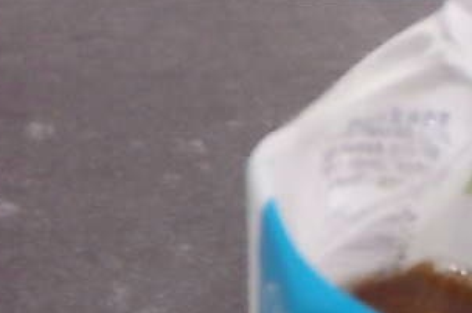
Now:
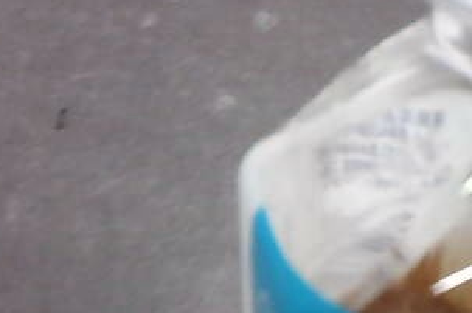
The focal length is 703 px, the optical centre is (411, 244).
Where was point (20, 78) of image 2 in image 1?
out of view
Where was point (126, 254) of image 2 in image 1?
out of view
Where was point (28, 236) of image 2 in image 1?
out of view
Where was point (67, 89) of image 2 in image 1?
out of view
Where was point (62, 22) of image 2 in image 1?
out of view
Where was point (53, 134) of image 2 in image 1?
out of view
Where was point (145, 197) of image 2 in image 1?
out of view
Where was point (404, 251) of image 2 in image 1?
moved
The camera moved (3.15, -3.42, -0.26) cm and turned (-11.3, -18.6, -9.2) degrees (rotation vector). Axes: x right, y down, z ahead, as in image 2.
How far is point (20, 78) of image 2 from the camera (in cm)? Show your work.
Match in image 1: out of view, so can't triangulate
Depth ~ 37.5 cm
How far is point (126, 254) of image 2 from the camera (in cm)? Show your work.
Match in image 1: out of view, so can't triangulate
Depth ~ 30.4 cm
